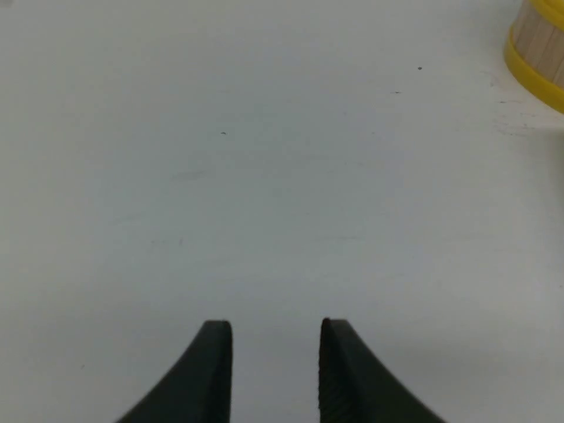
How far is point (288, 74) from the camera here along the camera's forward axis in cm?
44.8

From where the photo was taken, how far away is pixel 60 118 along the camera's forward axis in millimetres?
376

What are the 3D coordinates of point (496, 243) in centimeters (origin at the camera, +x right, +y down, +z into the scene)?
(12.5, 1.9, 31.6)

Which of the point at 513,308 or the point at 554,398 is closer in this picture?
the point at 554,398

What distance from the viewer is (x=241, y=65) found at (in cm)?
45.2

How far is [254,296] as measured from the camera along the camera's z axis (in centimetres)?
27.2

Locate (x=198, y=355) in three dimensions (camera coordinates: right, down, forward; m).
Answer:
(-0.015, 0.026, 0.096)

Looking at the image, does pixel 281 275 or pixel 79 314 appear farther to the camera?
pixel 281 275

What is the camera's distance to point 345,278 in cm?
28.6

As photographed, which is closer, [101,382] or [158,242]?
[101,382]

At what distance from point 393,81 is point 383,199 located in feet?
0.507

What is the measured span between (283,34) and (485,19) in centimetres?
21.7

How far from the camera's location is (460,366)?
25.2 centimetres

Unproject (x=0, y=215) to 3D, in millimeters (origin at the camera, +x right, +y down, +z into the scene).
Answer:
(-162, 3, 299)

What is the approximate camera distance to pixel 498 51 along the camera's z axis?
0.506 m

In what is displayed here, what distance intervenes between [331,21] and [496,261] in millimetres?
319

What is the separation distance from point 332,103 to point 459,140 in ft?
0.323

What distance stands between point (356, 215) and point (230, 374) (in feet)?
0.733

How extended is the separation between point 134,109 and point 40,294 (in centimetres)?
17.4

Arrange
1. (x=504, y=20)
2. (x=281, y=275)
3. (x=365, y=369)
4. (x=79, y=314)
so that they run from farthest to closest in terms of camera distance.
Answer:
1. (x=504, y=20)
2. (x=281, y=275)
3. (x=79, y=314)
4. (x=365, y=369)

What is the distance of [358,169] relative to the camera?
1.175 feet

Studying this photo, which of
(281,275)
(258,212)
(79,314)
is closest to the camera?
(79,314)

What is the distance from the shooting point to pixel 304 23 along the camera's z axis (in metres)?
0.523
